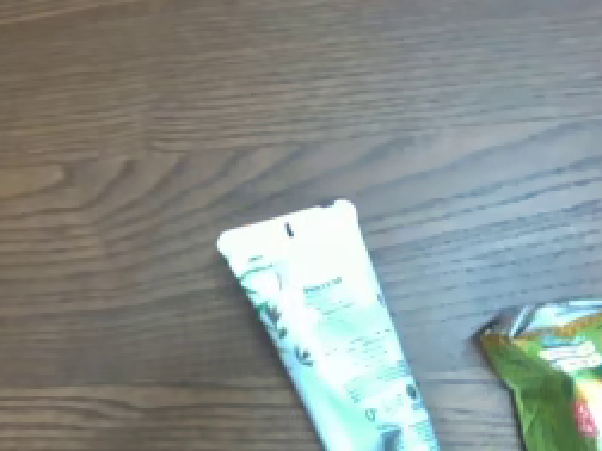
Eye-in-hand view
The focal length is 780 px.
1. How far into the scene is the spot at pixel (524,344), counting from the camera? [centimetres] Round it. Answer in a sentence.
The spot at pixel (524,344) sits about 35 centimetres away.
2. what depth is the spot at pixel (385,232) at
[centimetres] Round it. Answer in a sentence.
I'd say 41 centimetres.
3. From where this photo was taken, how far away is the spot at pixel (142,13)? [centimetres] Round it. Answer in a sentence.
The spot at pixel (142,13) sits about 43 centimetres away.
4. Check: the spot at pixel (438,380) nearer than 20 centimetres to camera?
No.
